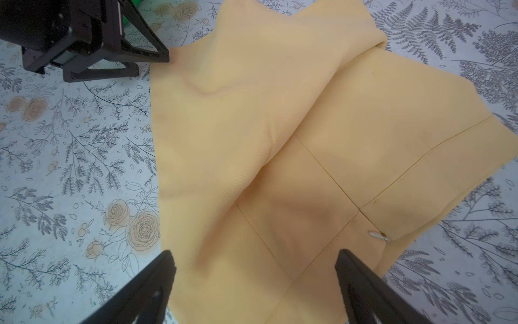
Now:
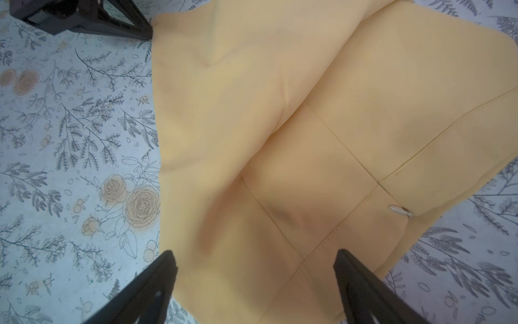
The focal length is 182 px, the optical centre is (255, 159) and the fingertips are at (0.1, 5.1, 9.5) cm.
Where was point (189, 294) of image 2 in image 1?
[186, 312]
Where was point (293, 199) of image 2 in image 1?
[283, 223]
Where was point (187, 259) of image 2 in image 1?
[185, 279]
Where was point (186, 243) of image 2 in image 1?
[184, 264]
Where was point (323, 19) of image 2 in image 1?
[307, 67]
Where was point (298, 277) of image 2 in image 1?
[288, 298]
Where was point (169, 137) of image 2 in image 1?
[170, 164]
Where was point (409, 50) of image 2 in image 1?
[383, 91]
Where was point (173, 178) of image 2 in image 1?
[174, 204]
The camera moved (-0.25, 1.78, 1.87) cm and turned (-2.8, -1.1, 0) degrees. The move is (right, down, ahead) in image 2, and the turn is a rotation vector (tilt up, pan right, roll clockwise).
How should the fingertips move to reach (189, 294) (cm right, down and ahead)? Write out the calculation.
Match in image 1: (186, 312)
Lens distortion: small
With the camera's turn undone = (186, 312) rotated by (2.8, 1.1, 0) degrees = (193, 296)
Shift in x = 193 - 189 = 4 px, too small to triangulate
Estimated depth: about 15.3 cm
Right of the camera: about -5.6 cm
Down from the camera: about 10.7 cm
From the fingertips = (right, down, depth) - fingertips = (-5.6, 10.7, 15.3) - (0.1, 5.1, 9.5) = (-5.7, 5.6, 5.8) cm
Is that point where the fingertips would close? no
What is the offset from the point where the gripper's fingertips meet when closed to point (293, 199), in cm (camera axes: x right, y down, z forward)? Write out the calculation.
Match in image 1: (283, 223)
Lens distortion: small, but non-square pixels can throw off triangulation
Estimated depth: about 16.4 cm
Right of the camera: about 3.4 cm
Down from the camera: about 3.4 cm
From the fingertips = (right, down, depth) - fingertips = (3.4, 3.4, 16.4) - (0.1, 5.1, 9.5) = (3.3, -1.7, 6.9) cm
Is that point where the fingertips would close? no
